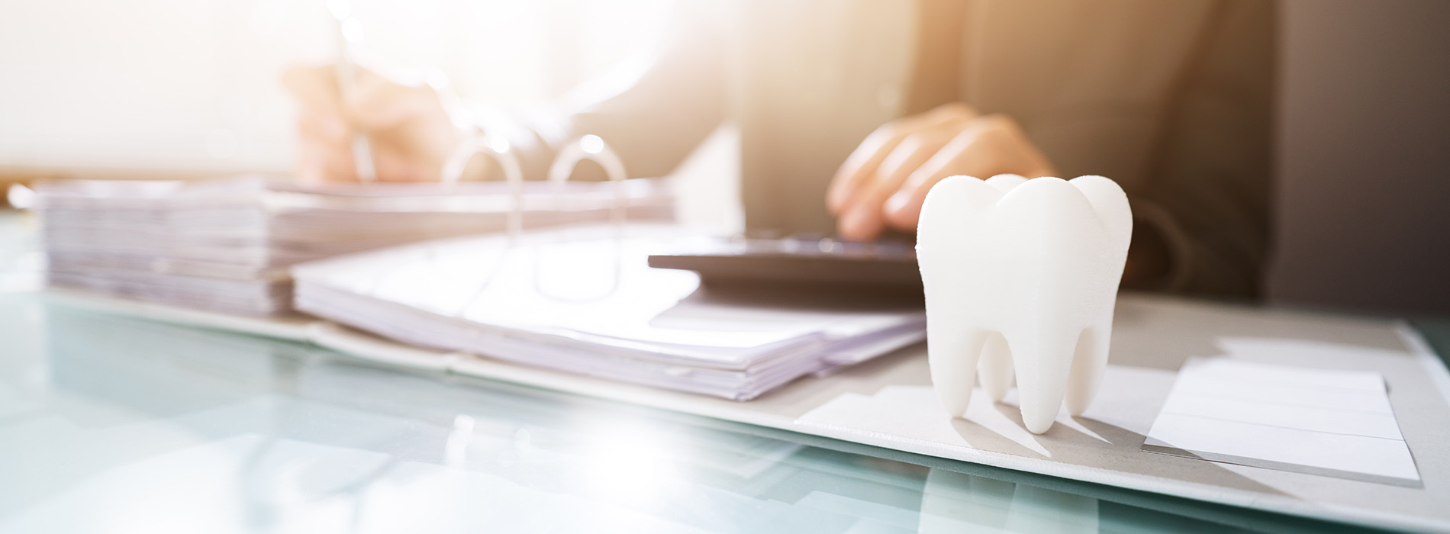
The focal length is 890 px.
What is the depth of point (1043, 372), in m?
0.250
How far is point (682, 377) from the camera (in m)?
0.312
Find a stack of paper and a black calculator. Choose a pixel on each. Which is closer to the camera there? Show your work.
Stack of paper: at (594, 312), depth ~ 36.1 cm
Black calculator: at (800, 265), depth ~ 41.3 cm
Depths: 36.1 < 41.3
Answer: stack of paper
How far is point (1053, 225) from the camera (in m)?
0.238
